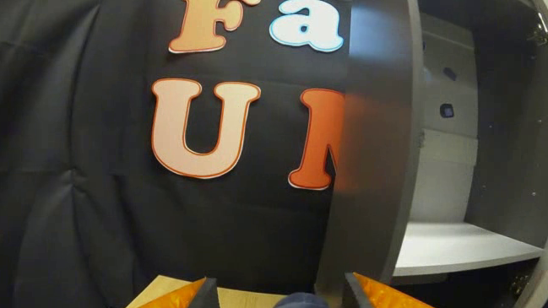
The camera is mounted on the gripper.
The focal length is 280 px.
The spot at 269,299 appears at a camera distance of 677 mm.
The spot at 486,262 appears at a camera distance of 269 mm.
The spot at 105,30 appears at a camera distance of 674 mm.
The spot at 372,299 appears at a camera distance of 111 mm.
